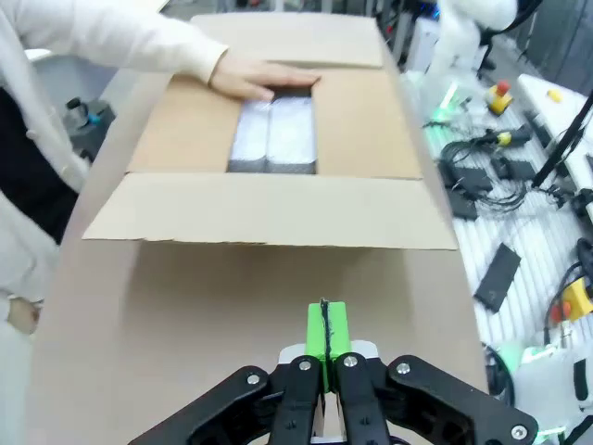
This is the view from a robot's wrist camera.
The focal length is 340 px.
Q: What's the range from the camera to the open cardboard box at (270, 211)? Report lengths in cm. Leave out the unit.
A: 30.3
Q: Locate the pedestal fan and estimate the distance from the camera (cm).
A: not in frame
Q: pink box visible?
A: no
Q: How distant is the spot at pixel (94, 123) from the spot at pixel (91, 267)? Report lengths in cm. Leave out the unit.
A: 121.6
